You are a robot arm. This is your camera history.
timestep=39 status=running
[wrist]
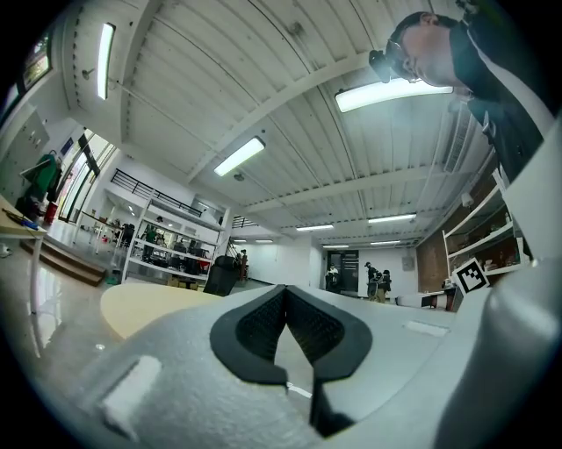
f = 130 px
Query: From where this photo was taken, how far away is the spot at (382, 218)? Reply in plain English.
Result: 2.77 m, roughly.
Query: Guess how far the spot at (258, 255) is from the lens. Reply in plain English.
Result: About 5.94 m.
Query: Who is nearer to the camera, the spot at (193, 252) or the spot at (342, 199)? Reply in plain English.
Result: the spot at (342, 199)
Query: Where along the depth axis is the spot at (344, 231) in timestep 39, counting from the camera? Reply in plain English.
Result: 4.94 m from the camera.
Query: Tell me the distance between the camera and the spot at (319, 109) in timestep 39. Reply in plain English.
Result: 1.29 m from the camera.
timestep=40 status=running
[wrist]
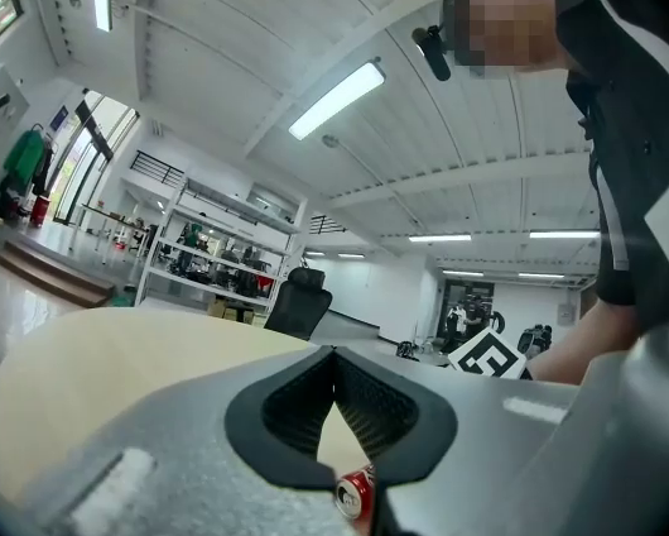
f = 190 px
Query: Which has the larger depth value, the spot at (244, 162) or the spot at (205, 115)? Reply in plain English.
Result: Farther: the spot at (244, 162)
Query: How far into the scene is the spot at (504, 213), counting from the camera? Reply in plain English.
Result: Its depth is about 2.44 m.
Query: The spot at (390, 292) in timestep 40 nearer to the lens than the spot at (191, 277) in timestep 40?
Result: No
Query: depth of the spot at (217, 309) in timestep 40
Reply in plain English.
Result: Depth: 2.25 m.
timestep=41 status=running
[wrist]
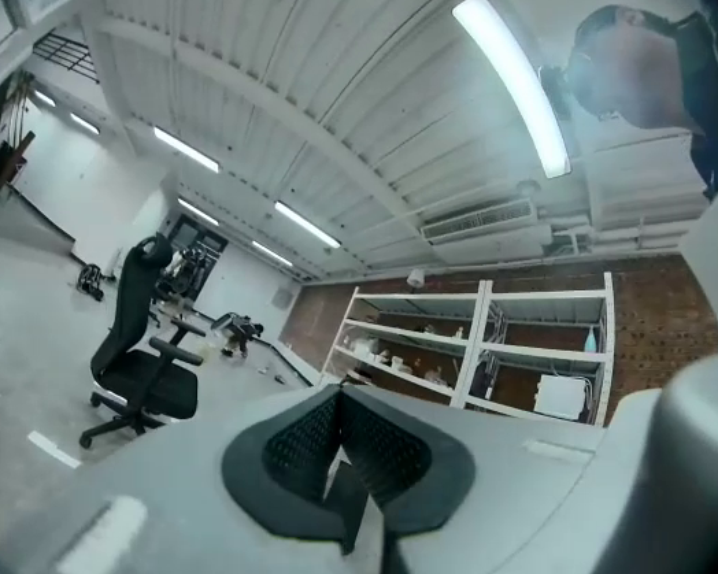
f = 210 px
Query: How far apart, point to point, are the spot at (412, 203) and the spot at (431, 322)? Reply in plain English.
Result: Around 1.53 m.
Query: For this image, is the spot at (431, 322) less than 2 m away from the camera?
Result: No
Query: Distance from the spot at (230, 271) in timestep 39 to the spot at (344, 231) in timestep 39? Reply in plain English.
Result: ~4.59 m
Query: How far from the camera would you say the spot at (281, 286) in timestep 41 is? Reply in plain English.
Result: Roughly 5.64 m.
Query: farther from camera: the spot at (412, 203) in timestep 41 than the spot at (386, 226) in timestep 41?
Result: No
